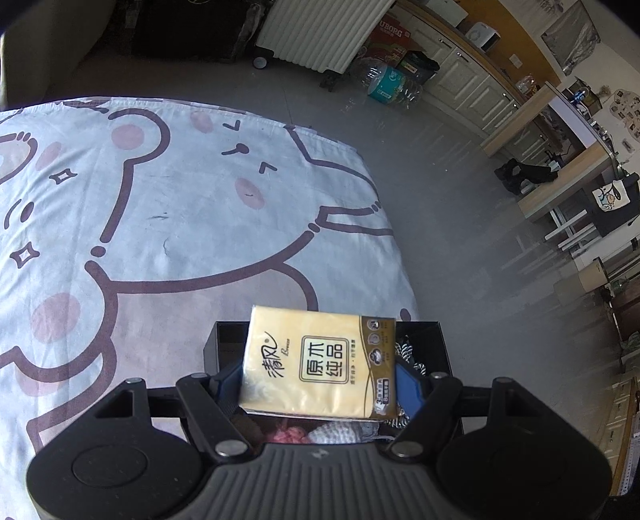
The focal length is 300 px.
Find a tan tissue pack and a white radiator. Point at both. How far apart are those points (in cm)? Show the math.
Tan tissue pack: pixel (307, 363), depth: about 12.8 cm
White radiator: pixel (319, 35), depth: about 72.5 cm
Difference in the image plane: about 89.3 cm
Depth difference = 72.5 - 12.8 = 59.7 cm
Straight-line distance = sqrt(difference in the image plane^2 + depth difference^2) = sqrt(89.3^2 + 59.7^2) = 107.4 cm
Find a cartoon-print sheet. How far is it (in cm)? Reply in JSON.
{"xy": [150, 219], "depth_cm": 24.5}
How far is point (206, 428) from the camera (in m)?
0.067
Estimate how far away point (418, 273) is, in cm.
67.6
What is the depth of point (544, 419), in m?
0.060
